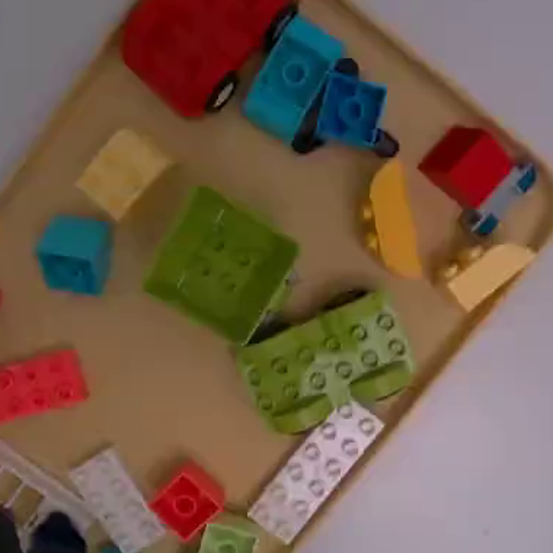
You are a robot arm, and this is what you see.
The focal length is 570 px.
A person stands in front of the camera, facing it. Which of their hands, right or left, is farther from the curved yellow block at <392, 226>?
right
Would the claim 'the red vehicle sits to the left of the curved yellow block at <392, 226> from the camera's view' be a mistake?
no
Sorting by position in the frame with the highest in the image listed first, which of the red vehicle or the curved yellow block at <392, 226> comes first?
the red vehicle
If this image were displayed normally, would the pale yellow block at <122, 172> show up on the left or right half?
left
